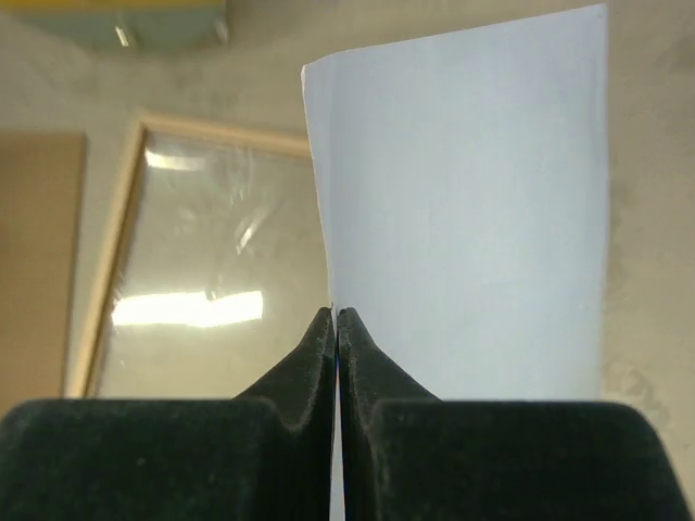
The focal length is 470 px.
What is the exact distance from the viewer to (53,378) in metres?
0.502

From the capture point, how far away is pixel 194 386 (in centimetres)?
48.9

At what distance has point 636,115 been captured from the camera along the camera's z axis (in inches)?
18.54

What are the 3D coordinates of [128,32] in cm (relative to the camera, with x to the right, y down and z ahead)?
(-21.8, -22.8, 46.6)

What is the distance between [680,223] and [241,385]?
467 mm

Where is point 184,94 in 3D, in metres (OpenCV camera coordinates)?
(-0.179, -0.181, 0.513)

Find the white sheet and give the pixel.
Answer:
[465,206]

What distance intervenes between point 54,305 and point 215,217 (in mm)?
204

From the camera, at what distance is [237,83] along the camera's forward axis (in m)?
0.509

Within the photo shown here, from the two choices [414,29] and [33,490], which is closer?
[33,490]

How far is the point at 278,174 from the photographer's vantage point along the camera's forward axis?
498 mm

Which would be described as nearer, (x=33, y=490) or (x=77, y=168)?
(x=33, y=490)

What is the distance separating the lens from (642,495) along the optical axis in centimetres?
3.0

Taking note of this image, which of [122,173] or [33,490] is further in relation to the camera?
[122,173]

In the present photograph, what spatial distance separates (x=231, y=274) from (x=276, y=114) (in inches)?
6.92

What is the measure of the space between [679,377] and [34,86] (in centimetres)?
74.8

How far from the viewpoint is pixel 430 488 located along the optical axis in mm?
30

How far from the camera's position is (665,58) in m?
0.472
